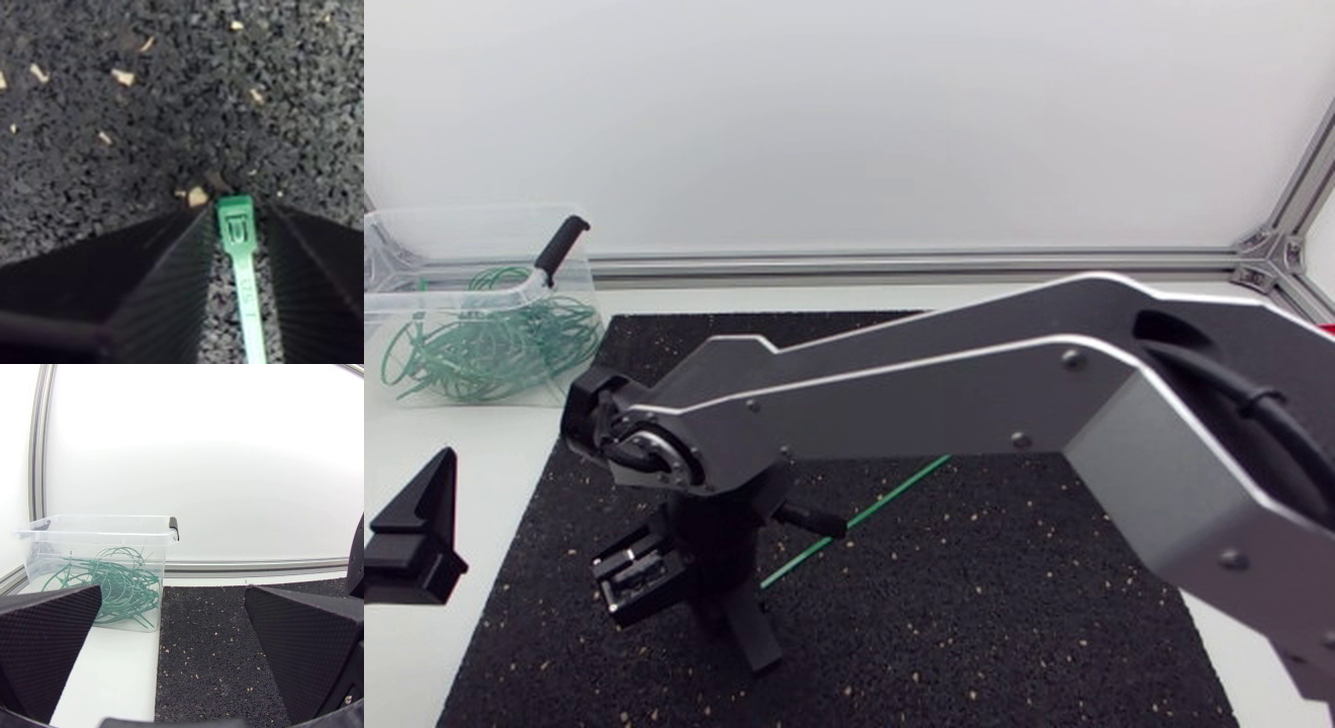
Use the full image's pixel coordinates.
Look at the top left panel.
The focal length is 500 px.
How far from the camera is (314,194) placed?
0.378 ft

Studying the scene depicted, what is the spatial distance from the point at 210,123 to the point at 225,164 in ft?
0.034

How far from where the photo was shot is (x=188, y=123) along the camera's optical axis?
11.4 centimetres

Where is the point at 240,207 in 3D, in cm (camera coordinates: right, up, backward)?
(1.3, -0.6, -11.4)

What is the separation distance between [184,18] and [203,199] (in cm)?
4.2

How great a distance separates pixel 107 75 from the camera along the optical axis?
0.371 ft

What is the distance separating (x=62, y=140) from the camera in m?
0.117

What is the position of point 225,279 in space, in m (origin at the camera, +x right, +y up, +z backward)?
(0.010, -0.024, -0.120)

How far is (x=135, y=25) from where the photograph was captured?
0.110m

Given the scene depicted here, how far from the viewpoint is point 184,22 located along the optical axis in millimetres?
109

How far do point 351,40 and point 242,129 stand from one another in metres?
0.033

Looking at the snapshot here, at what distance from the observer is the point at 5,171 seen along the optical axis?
0.120 metres

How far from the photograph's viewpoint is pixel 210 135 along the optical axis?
4.49 inches

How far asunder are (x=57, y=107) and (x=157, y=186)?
0.030m

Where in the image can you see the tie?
[249, 310]
